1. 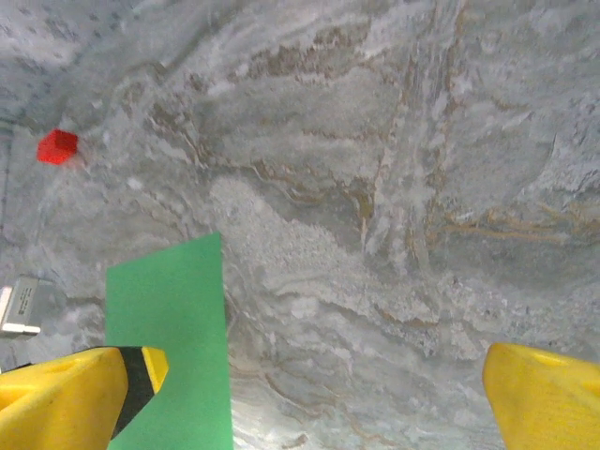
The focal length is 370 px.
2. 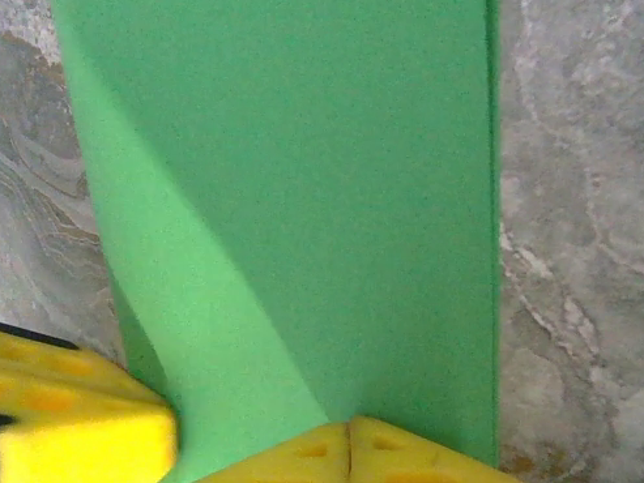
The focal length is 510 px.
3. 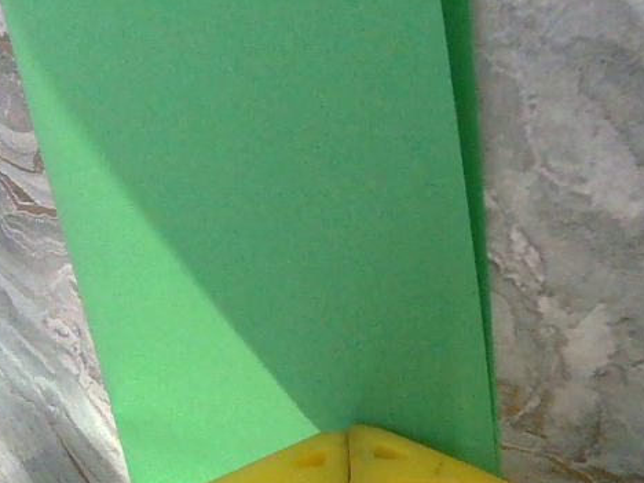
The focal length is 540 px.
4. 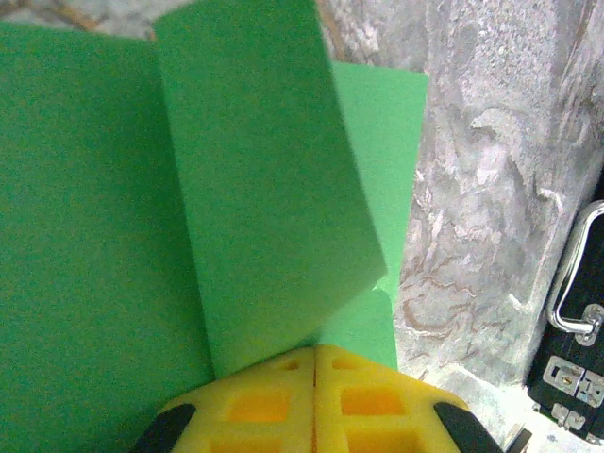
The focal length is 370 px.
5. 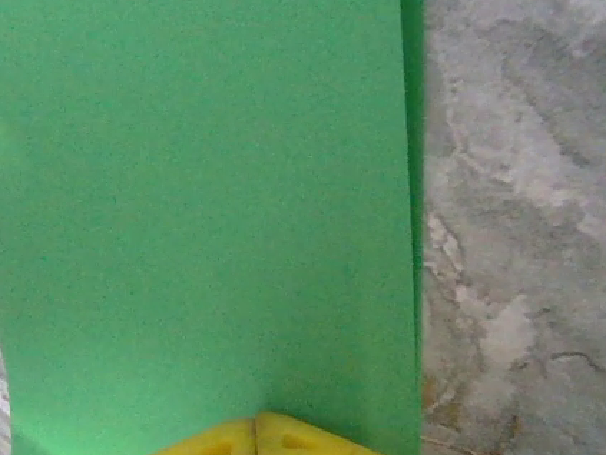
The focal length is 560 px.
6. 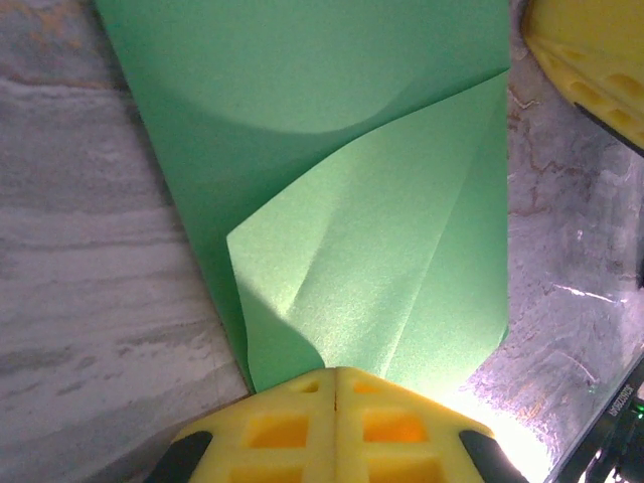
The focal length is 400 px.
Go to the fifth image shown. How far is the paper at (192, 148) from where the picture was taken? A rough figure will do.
It's about 0.09 m away.
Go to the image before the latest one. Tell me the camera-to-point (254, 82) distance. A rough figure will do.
Roughly 0.08 m.
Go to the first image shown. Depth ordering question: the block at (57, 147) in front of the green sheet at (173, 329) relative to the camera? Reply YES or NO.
NO
